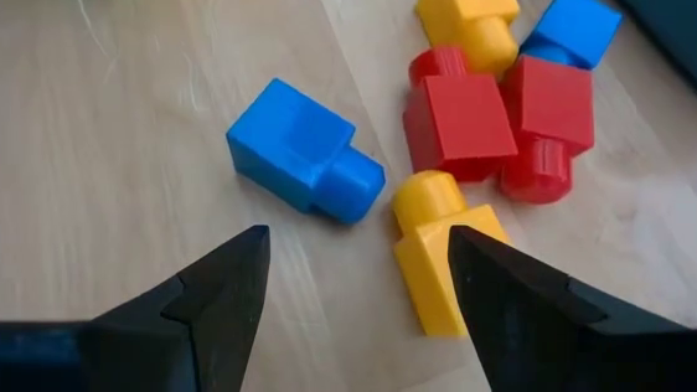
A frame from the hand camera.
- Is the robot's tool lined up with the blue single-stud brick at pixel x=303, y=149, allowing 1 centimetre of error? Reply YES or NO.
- NO
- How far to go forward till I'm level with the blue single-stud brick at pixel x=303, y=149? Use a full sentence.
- Along the tool axis, the blue single-stud brick at pixel x=303, y=149 sits beyond the tool tip by 4.4 centimetres.
